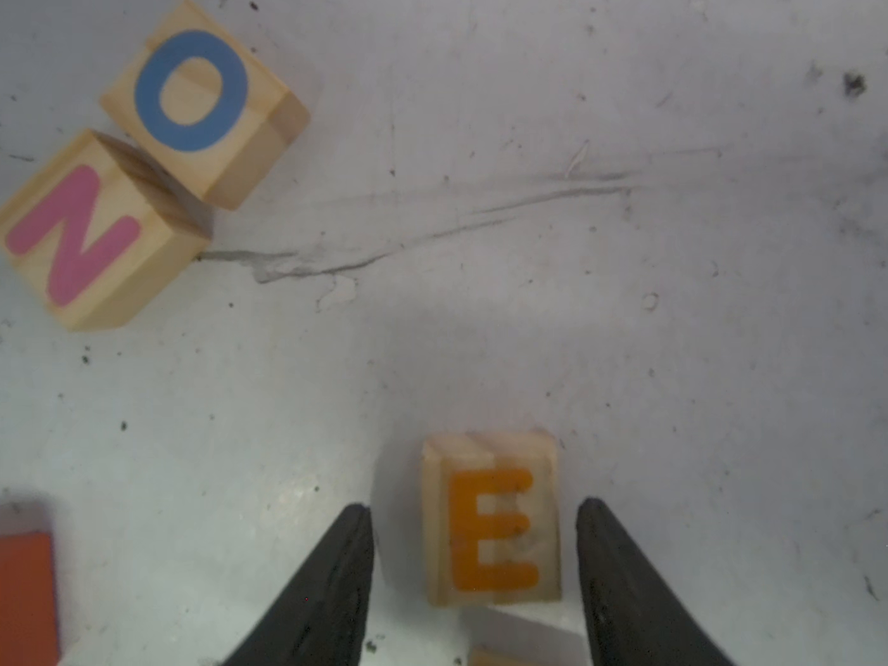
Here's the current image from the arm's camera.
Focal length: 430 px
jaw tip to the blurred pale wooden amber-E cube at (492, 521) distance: 7 millimetres.
